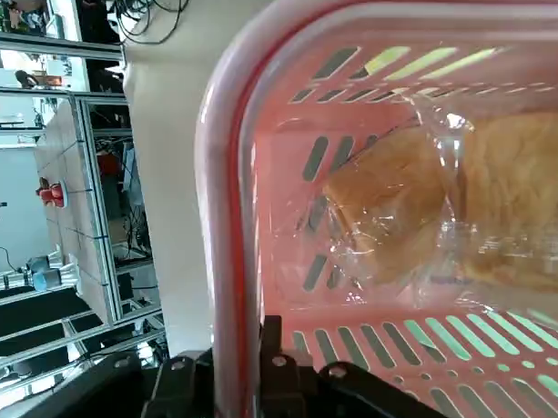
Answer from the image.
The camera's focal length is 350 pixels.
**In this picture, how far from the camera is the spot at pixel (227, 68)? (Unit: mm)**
86 mm

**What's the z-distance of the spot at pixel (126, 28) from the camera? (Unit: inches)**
43 in

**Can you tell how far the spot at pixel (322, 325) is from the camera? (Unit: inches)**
10 in

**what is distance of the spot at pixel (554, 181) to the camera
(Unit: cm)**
24 cm

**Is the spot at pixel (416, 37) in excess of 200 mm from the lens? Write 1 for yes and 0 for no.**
0

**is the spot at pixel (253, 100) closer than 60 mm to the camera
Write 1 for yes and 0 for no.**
0

